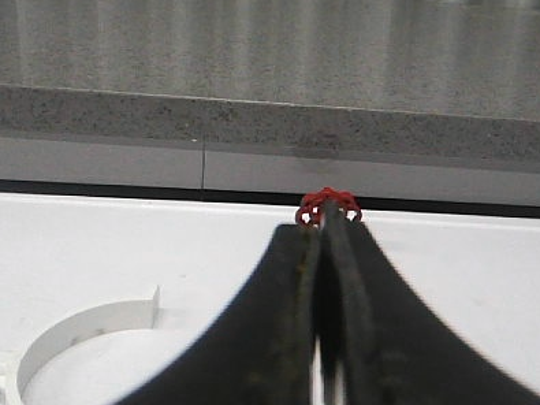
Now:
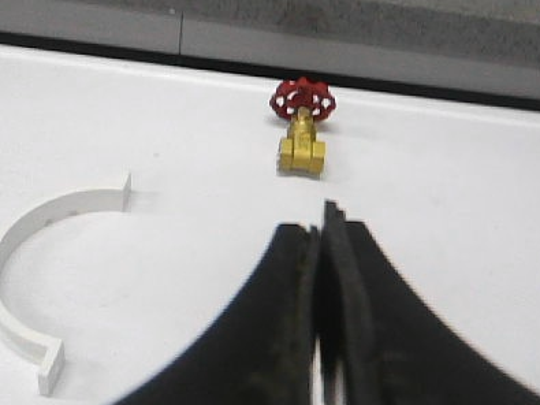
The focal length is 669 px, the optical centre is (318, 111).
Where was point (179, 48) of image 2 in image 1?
[202, 183]
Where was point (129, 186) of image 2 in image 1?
[157, 302]
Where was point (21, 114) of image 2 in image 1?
[45, 247]
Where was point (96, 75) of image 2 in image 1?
[120, 211]
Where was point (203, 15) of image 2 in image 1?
[224, 143]
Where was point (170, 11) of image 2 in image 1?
[192, 141]
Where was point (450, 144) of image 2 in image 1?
[484, 250]
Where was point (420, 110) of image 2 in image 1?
[447, 222]
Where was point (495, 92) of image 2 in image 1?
[520, 201]
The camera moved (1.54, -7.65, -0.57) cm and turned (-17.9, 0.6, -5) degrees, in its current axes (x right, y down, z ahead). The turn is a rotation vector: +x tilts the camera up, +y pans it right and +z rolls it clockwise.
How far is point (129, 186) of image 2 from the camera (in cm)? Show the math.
Same point in image 1: (157, 302)
Lens distortion: small
Corrected for the turn = (157, 302) rotated by (17.9, -0.6, 5) degrees = (149, 74)
Shift in y = 74 - 186 = -112 px
Pixels from centre = 74 - 111 = -37 px
Depth = (focal length · move down - pixels from centre · move ahead) / shift = (669 · (-7.65) - (-37) · (-0.57)) / (-112) = (-5117.85 - 21.09) / (-112) = -5138.94 / (-112) = 45.9 cm
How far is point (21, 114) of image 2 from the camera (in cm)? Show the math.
Same point in image 1: (45, 247)
Lens distortion: small
Corrected for the turn = (45, 247) rotated by (17.9, -0.6, 5) degrees = (37, 12)
Shift in y = 12 - 114 = -102 px
Pixels from centre = 12 - 111 = -99 px
Depth = (focal length · move down - pixels from centre · move ahead) / shift = (669 · (-7.65) - (-99) · (-0.57)) / (-102) = (-5117.85 - 56.43) / (-102) = -5174.28 / (-102) = 50.7 cm
